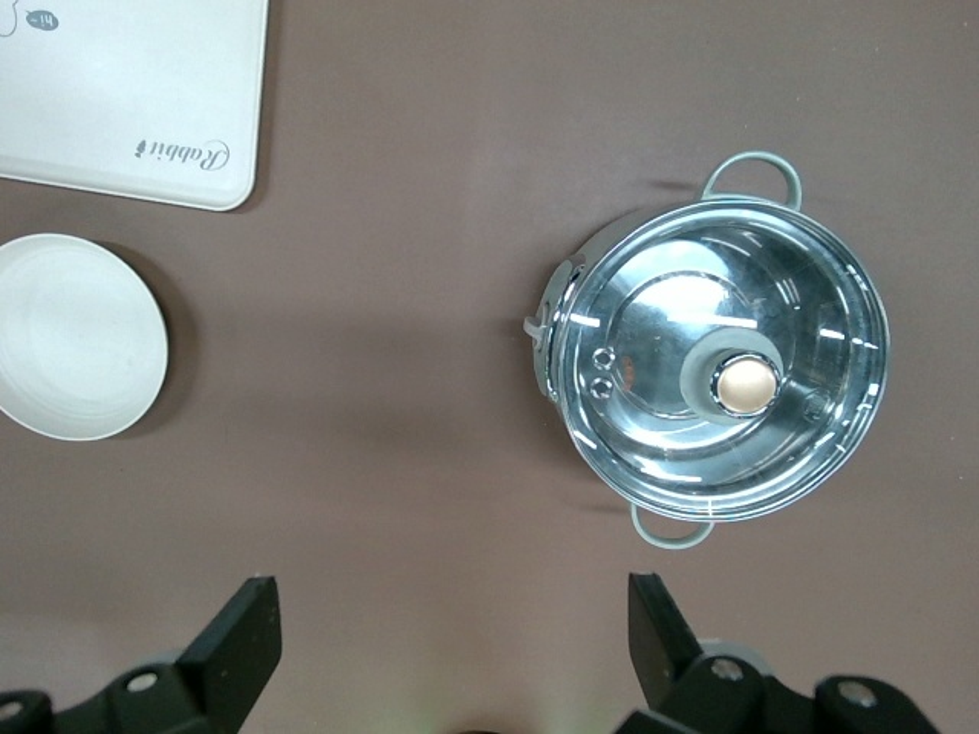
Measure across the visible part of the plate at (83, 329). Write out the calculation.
Real size: about 19.4 cm
Opposite edges: (84, 240), (84, 439)
Size in the image = 439 - 240 = 199 px
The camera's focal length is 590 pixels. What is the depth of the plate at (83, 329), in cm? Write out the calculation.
Depth = focal length * real size / size in the image = 590 * 19.4 / 199 = 57.5 cm
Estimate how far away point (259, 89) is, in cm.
52.5
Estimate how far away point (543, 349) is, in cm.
46.0
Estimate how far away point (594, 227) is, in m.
0.54
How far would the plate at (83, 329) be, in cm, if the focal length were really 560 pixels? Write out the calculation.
Depth = focal length * real size / size in the image = 560 * 19.4 / 199 = 54.6 cm
